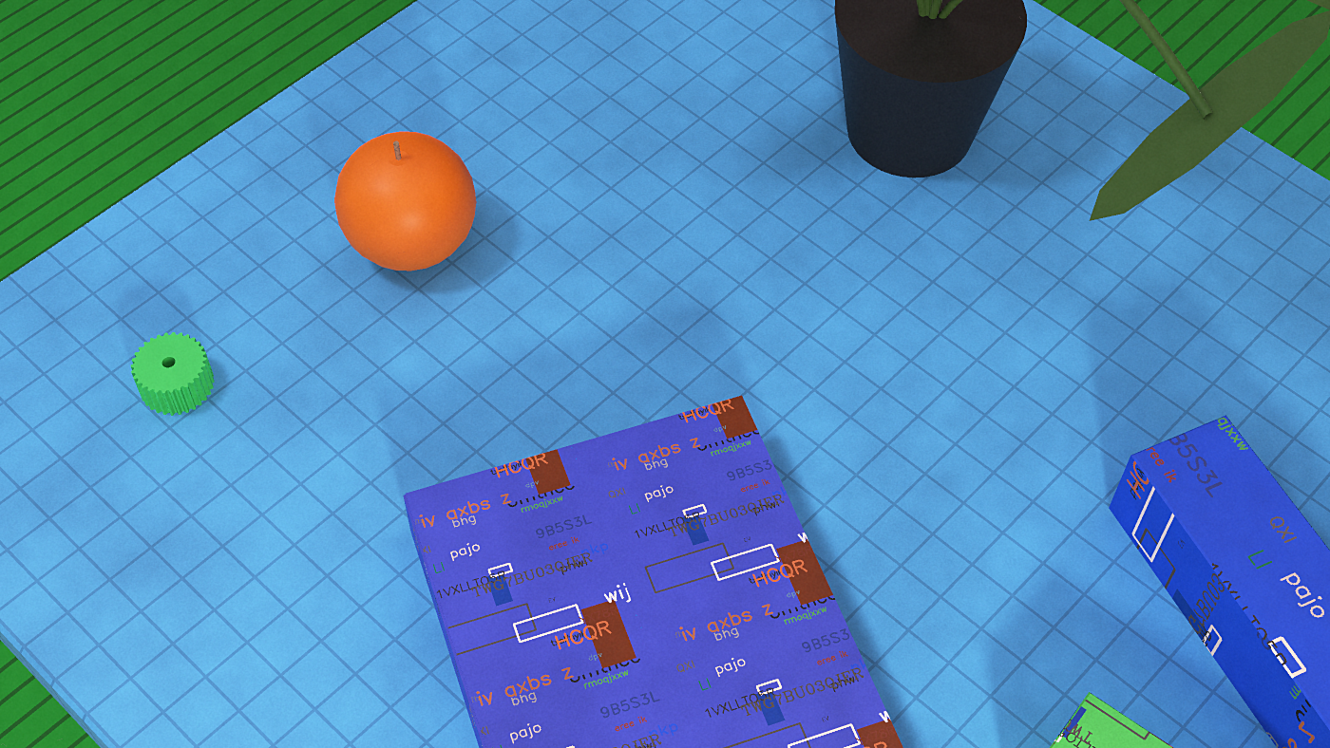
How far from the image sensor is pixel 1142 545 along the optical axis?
769mm

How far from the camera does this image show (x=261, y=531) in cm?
77.6

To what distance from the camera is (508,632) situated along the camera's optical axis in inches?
28.13

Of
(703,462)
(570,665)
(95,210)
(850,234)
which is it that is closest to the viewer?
(570,665)

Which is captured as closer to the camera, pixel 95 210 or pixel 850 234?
pixel 850 234

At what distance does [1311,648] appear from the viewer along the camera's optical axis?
27.54 inches

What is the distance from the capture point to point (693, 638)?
714 mm

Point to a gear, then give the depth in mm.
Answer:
[172, 373], 801 mm

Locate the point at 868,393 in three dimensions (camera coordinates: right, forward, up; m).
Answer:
(0.093, 0.820, -0.009)

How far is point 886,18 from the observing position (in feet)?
2.766

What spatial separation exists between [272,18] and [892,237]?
1312 millimetres

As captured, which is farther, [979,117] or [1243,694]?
[979,117]

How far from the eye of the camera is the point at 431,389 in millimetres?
819

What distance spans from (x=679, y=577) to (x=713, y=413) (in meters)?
0.081

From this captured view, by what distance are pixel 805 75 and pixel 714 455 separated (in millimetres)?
260

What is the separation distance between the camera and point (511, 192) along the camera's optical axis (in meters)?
0.886

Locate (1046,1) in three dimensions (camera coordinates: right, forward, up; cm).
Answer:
(43.3, 204.5, 42.3)

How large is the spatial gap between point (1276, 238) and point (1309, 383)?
86 millimetres
